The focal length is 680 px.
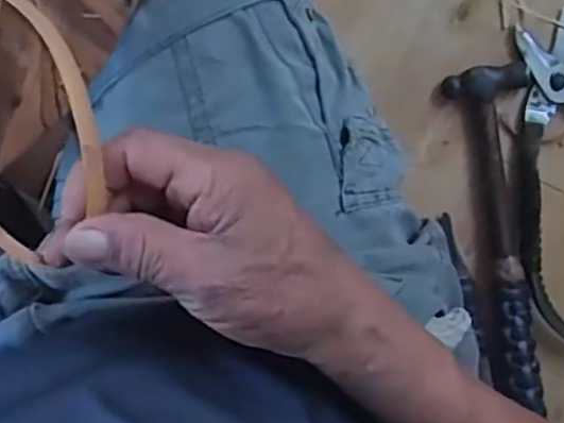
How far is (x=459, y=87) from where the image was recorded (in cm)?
43.2

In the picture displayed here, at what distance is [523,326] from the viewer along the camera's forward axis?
1.432ft

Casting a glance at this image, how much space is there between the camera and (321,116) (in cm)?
36.4

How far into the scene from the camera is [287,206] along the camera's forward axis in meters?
0.255

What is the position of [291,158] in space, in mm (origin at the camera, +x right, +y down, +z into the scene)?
(5, -27, 353)

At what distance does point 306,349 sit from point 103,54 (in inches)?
7.36

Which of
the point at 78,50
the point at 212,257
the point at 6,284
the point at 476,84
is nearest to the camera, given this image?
the point at 212,257

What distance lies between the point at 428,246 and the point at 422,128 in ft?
0.291

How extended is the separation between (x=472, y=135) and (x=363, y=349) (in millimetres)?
228

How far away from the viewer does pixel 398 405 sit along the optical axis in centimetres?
26.9

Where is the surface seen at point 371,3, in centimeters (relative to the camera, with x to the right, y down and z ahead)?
(6.0, -13.8, 44.9)

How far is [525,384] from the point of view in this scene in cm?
44.0

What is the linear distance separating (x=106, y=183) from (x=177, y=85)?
0.115 m

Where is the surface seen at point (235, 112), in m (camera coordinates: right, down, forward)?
(-0.024, -0.051, 0.354)

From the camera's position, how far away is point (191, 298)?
0.249 m

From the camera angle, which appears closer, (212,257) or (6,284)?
(212,257)

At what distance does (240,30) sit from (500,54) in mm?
181

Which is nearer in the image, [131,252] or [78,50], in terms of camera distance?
[131,252]

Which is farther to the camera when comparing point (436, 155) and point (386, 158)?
point (436, 155)

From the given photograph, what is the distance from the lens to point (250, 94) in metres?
0.353

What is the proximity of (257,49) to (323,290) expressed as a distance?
6.09 inches

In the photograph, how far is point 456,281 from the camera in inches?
17.11

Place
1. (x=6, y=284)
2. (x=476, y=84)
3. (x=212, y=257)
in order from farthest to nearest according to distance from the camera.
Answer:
(x=476, y=84)
(x=6, y=284)
(x=212, y=257)
